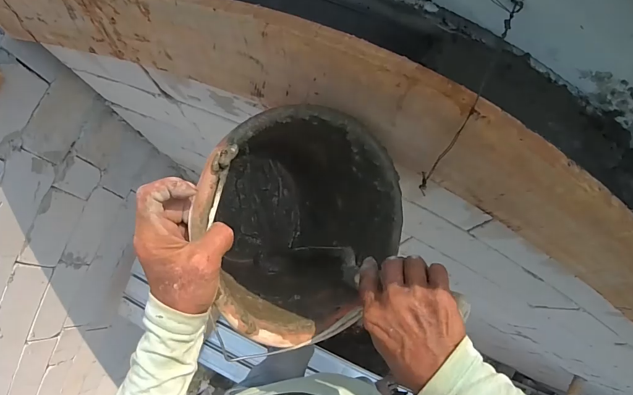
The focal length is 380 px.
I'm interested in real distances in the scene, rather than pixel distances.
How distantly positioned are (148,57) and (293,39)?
26.2cm

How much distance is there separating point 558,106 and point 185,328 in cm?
41.5

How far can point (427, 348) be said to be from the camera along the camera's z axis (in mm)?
282

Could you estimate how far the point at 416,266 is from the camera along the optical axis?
333 millimetres

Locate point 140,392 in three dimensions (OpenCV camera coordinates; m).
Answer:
(-0.155, 0.171, 0.278)

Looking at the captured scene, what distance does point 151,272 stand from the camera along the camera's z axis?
27.6 centimetres

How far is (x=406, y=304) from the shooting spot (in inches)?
11.81

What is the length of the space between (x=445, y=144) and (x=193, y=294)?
10.81 inches

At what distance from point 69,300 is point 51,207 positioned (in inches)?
18.63

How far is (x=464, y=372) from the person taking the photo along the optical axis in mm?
265

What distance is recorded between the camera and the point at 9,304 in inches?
32.07

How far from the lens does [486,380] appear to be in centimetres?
26.1

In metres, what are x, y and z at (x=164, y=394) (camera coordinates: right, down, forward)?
(-0.137, 0.178, 0.289)

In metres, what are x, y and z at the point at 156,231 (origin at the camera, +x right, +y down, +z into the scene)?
(-0.123, 0.024, 0.274)

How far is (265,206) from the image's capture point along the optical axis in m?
0.515

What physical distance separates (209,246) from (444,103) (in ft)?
0.767

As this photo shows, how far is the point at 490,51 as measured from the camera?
1.100ft
